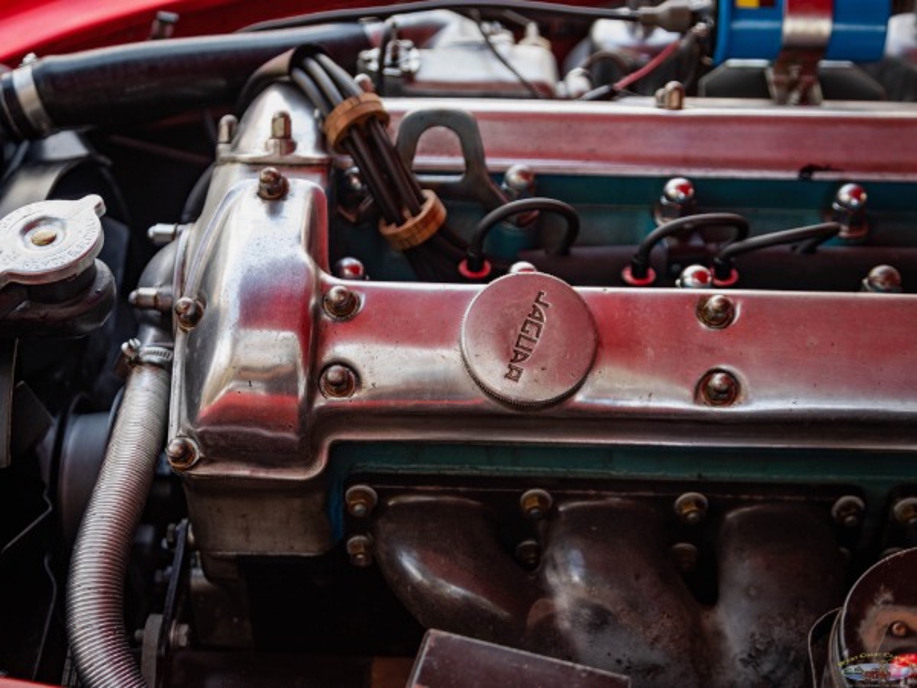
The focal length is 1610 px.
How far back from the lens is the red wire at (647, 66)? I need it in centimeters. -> 123.6 centimeters
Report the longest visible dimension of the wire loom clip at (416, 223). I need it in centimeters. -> 3.9 centimeters
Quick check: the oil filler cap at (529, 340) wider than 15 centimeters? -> No
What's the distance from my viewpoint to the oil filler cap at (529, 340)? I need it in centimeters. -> 86.1 centimeters
